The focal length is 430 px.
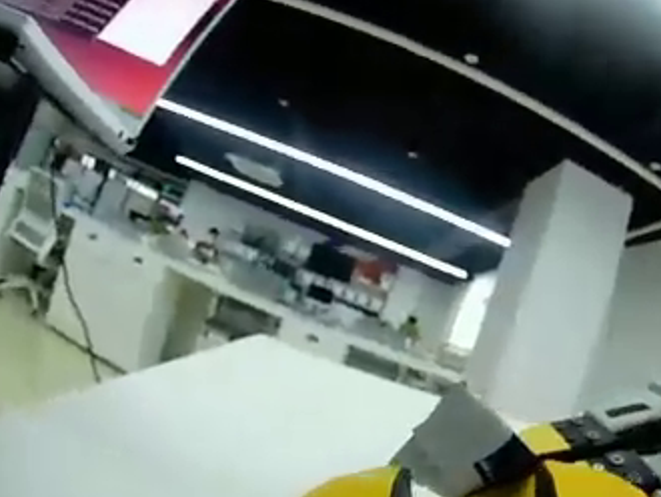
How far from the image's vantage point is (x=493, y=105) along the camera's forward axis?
9.426 ft

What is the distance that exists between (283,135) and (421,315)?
2.764m

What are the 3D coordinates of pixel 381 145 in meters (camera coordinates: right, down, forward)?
(0.486, -1.046, 4.243)

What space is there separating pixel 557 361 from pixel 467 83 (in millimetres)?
2130

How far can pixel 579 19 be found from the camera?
178.5 cm

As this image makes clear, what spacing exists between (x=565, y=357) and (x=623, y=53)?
6.945 feet

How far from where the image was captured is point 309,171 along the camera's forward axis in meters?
5.422

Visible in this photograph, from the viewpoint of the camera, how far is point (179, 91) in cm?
487.7

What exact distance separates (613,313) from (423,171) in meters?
2.485

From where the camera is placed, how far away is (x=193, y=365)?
18.83 inches

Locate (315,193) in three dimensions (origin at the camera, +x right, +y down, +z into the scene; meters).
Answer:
(-0.215, -0.717, 5.622)

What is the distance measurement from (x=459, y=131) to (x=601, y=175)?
126.8 cm

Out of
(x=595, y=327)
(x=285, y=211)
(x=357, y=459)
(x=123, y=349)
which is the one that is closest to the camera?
(x=357, y=459)

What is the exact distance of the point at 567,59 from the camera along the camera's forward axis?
2.093m

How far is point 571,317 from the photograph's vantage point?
8.730ft

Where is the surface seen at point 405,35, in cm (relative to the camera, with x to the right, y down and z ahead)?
(41.5, -144.2, 260.3)

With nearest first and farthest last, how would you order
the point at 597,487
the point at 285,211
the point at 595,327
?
the point at 597,487
the point at 595,327
the point at 285,211

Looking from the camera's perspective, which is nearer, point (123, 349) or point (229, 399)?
point (229, 399)

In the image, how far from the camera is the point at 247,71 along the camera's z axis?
3981 mm

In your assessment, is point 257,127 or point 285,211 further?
point 285,211

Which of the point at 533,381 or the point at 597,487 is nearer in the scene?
the point at 597,487

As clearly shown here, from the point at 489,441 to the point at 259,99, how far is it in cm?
467.9

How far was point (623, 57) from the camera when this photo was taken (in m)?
1.825
